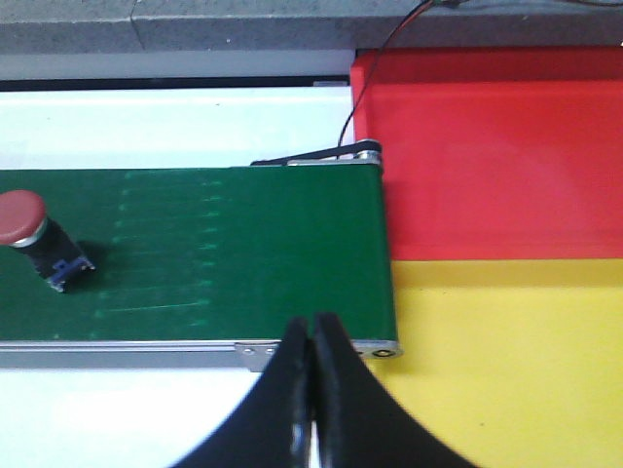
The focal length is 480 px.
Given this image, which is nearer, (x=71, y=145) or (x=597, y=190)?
(x=597, y=190)

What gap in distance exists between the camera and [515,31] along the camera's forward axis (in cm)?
46.9

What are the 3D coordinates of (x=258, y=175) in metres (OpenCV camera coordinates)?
(-0.041, -0.039, 0.394)

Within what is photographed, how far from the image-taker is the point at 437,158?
481 mm

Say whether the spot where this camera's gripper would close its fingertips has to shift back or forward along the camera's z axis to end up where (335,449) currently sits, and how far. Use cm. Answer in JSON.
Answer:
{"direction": "back", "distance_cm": 5.1}

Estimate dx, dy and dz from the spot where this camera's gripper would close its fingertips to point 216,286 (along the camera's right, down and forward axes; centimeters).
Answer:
(-6.9, 1.4, 23.1)

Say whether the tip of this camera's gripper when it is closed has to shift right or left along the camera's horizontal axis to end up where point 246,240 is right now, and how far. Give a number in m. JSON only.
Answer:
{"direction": "left", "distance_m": 0.050}

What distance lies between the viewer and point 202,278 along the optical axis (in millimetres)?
351

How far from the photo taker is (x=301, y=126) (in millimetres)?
513

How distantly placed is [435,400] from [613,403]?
0.131 m

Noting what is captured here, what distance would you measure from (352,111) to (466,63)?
14.2 cm

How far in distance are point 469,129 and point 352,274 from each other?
244mm

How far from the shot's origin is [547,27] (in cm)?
46.4

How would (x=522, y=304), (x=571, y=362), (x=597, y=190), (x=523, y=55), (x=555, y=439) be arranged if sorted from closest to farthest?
1. (x=555, y=439)
2. (x=571, y=362)
3. (x=522, y=304)
4. (x=597, y=190)
5. (x=523, y=55)

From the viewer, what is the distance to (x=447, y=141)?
492 millimetres

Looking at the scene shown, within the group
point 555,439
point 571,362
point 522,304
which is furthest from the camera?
point 522,304

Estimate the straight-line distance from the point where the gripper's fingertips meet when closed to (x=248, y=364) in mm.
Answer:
261

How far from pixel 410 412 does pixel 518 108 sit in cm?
33.5

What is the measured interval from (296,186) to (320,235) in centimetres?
4.9

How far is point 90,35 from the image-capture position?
48.2 cm

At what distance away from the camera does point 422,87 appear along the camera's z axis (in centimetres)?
53.2

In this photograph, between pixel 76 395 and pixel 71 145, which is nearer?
pixel 76 395

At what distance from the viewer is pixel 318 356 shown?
0.304 feet

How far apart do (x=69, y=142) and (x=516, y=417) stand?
492 millimetres

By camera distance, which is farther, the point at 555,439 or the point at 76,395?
the point at 76,395

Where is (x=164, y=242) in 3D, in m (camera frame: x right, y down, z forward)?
(-0.109, 0.015, 0.367)

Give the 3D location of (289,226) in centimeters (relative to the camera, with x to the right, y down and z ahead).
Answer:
(-1.4, 0.3, 36.9)
